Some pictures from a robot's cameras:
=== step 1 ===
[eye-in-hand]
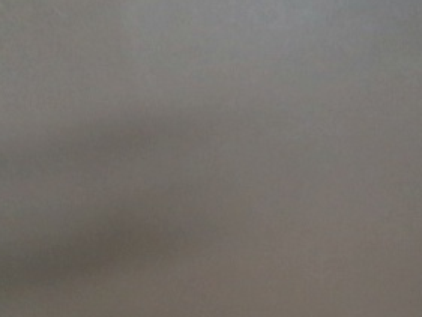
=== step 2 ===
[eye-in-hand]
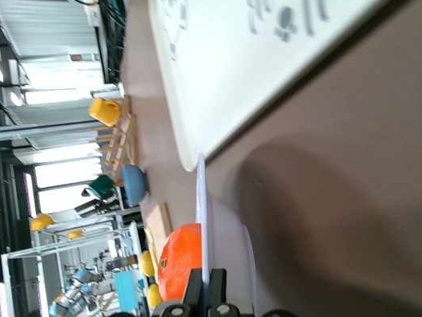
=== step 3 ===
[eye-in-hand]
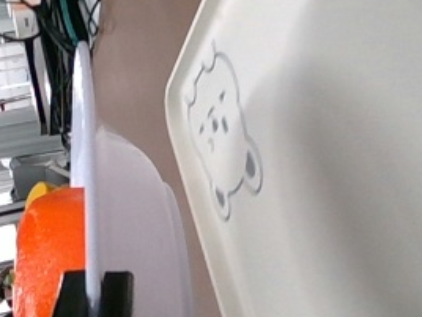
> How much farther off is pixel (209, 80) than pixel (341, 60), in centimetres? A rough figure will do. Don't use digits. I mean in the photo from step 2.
sixteen centimetres
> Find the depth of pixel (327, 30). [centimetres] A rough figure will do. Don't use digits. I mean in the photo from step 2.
fifteen centimetres
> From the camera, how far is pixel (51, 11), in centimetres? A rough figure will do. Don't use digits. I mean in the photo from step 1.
fifty-four centimetres
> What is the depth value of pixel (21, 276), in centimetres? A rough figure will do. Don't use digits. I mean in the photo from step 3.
twenty centimetres
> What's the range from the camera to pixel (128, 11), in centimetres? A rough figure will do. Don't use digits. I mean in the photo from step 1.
fifty-four centimetres
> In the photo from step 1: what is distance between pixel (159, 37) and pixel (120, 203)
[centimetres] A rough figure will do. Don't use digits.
seventeen centimetres
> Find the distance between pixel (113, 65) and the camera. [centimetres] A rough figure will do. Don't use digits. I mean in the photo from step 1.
fifty-five centimetres
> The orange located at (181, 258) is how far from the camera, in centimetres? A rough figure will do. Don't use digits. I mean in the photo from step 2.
twenty centimetres
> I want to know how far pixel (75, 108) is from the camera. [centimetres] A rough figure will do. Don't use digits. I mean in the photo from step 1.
fifty-five centimetres
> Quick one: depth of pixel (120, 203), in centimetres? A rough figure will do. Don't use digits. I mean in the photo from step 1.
fifty-seven centimetres
